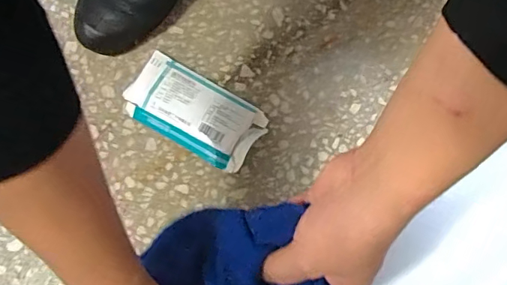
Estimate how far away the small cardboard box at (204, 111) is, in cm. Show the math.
Endpoints: (136, 78), (251, 146)
Actual span ≈ 14.2 cm
Span in pixels = sqrt((251 - 136)^2 + (146 - 78)^2) = 134 px
Focal length ≈ 490 px
Distance = focal length * actual span / span in pixels = 490 * 14.2 / 134 = 51.9 cm
